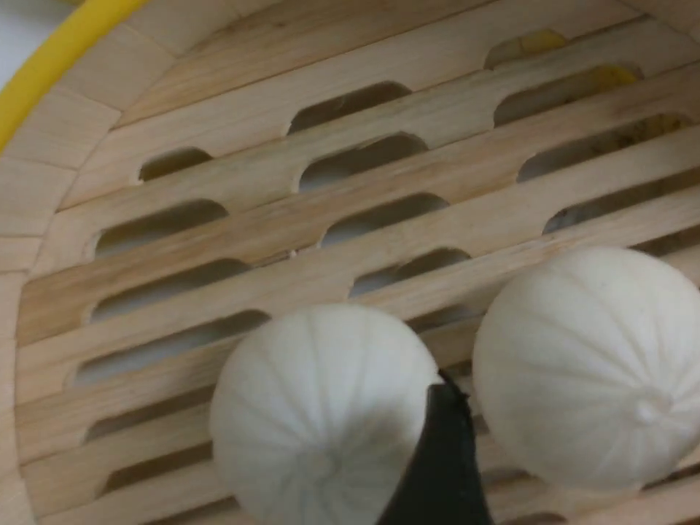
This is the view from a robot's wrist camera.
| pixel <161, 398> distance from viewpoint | 16 cm |
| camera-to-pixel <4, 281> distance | 15 cm |
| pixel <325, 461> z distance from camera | 12 cm |
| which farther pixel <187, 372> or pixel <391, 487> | pixel <187, 372> |
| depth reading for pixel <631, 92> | 15 cm |
